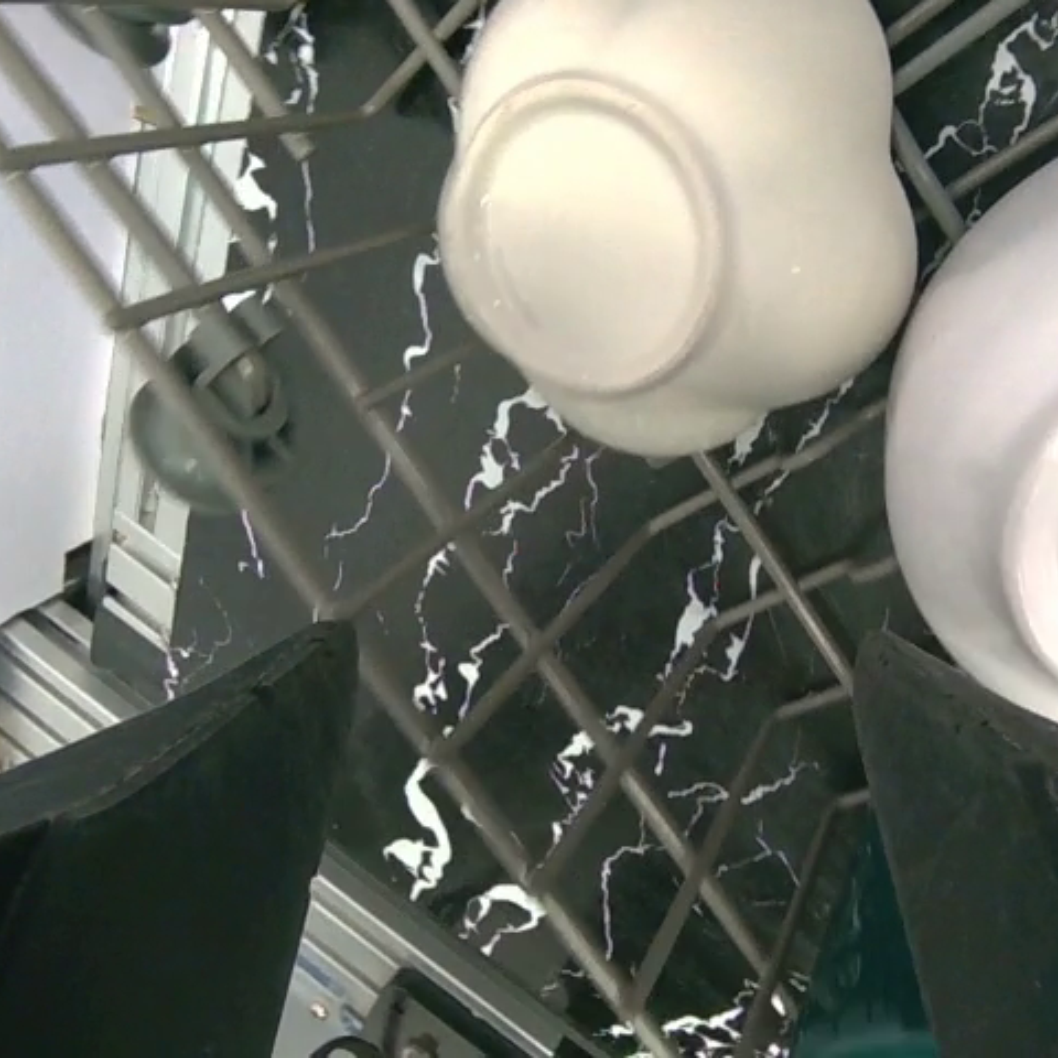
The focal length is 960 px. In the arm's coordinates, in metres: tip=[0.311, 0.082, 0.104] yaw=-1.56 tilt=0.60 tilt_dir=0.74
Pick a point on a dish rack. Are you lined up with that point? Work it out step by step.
Dish rack: at (933, 203)
Where the gripper would land if it went straight down: (753, 476)
Gap right in the image ≈ 0.032 m
Gap up in the image ≈ 0.062 m
Image right, in the arm's axes = (cos(yaw), sin(yaw)) = (cos(-1.56), sin(-1.56)) = (0.011, -1.000)
Image up, in the arm's axes = (-sin(yaw), cos(yaw)) = (1.000, 0.011)
Move = gap right × image right + gap up × image up = 0.032 × (0.011, -1.000) + 0.062 × (1.000, 0.011) = (0.062, -0.031) m
Target = tip + move = (0.311, 0.082) + (0.062, -0.031) = (0.373, 0.051) m
Length of the move = √(0.062² + (-0.031)²) = 0.069 m
Lined up (within 0.02 m)? 0.069 ≥ 0.02, so no
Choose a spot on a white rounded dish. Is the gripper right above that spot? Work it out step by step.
White rounded dish: at (682, 241)
Where the gripper would land if it went straight down: (753, 476)
Gap right in the image ≈ -0.001 m
Gap up in the image ≈ 0.058 m
Image right, in the arm's axes = (cos(yaw), sin(yaw)) = (cos(-1.56), sin(-1.56)) = (0.011, -1.000)
Image up, in the arm's axes = (-sin(yaw), cos(yaw)) = (1.000, 0.011)
Move = gap right × image right + gap up × image up = -0.001 × (0.011, -1.000) + 0.058 × (1.000, 0.011) = (0.058, 0.002) m
Target = tip + move = (0.311, 0.082) + (0.058, 0.002) = (0.369, 0.084) m
Length of the move = √(0.058² + 0.002²) = 0.058 m
Lined up (within 0.02 m)? 0.058 ≥ 0.02, so no
